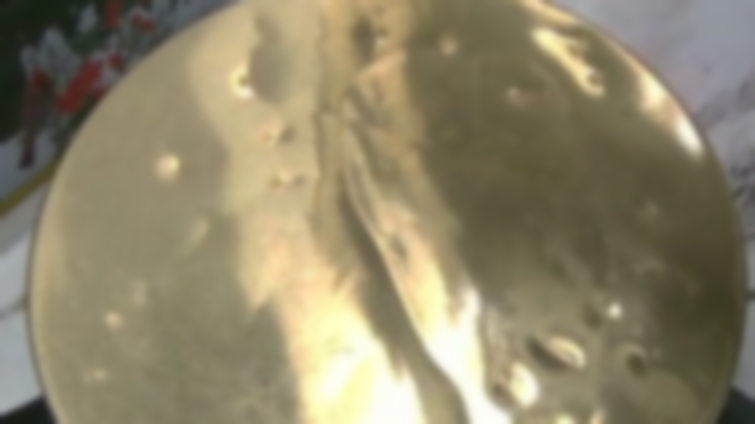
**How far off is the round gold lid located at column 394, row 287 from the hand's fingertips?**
2.3in

